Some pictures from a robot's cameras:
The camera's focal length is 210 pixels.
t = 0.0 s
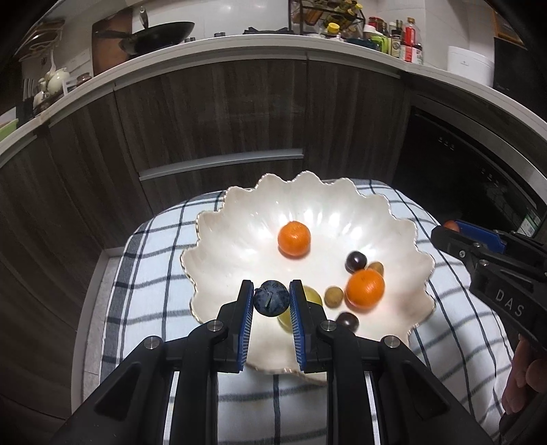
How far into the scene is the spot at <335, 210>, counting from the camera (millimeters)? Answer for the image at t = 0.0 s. 314
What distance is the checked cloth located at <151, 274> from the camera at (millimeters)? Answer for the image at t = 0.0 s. 262
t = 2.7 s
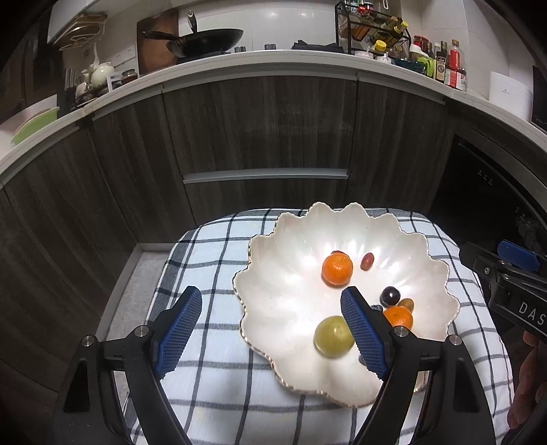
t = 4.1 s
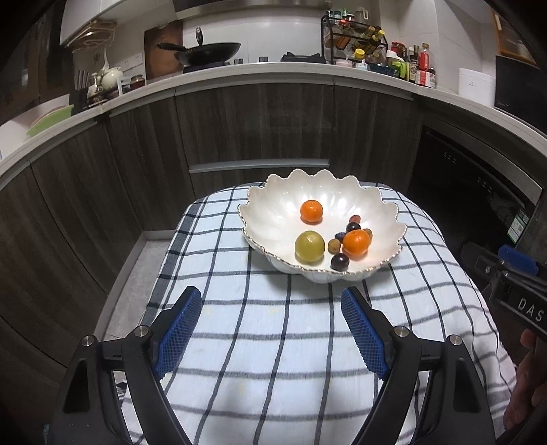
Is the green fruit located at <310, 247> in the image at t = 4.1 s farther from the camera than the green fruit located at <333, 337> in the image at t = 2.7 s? Yep
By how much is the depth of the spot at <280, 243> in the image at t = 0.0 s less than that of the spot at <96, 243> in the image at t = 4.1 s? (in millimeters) 386
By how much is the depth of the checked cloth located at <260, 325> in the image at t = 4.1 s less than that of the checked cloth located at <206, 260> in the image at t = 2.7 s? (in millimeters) 75
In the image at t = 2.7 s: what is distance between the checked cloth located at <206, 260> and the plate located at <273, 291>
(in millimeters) 131
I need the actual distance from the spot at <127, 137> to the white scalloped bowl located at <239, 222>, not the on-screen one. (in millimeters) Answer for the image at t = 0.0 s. 559
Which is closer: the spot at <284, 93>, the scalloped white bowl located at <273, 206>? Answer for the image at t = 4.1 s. scalloped white bowl located at <273, 206>
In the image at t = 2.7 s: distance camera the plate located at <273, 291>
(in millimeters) 270
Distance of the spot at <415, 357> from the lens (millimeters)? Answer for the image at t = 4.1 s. 52
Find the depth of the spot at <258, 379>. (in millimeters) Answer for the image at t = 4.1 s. 200
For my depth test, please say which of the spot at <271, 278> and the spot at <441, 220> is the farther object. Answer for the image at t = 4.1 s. spot at <441, 220>
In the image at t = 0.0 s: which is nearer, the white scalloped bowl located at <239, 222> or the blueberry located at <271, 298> blueberry
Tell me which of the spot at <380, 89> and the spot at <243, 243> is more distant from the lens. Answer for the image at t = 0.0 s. spot at <380, 89>
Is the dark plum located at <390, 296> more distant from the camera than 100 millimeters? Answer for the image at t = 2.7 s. Yep
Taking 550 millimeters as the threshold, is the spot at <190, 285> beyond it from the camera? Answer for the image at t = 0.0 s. Nope
